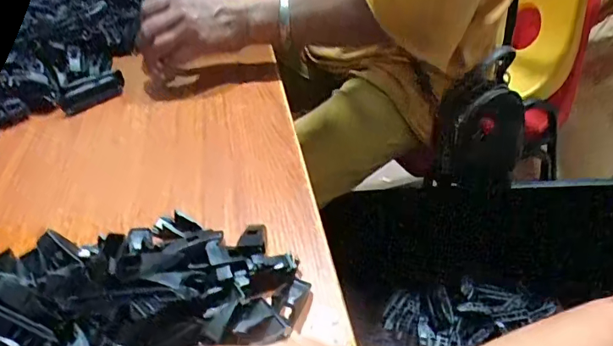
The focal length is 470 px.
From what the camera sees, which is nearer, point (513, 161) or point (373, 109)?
point (373, 109)

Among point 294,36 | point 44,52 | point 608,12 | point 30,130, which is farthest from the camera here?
point 608,12

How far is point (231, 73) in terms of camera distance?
24.47 inches

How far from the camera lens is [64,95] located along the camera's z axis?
56.1cm

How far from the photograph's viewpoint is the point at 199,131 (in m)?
0.504

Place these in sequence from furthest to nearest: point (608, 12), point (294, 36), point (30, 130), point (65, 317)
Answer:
point (608, 12) → point (294, 36) → point (30, 130) → point (65, 317)

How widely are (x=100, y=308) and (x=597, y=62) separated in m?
1.023

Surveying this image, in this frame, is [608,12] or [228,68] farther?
[608,12]

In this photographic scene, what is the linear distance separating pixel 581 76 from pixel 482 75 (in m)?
0.396

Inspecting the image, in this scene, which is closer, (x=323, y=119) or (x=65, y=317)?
(x=65, y=317)

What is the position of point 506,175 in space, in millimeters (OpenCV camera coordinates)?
(348, 4, 819)

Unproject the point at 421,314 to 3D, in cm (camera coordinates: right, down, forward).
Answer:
(18.3, 22.5, 75.1)

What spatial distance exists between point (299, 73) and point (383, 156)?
0.902ft

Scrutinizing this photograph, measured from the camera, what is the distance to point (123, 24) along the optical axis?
72.5cm

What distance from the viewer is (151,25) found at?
0.541m

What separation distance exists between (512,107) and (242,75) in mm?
447

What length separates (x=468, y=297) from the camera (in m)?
0.819

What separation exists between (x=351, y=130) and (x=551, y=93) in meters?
0.463

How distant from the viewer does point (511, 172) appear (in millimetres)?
818

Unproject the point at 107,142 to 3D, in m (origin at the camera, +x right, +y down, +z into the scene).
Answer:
(-0.215, -0.033, 0.512)

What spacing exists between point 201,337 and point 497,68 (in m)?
0.675

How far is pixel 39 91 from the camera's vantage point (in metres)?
0.552

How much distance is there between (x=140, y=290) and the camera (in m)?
0.288
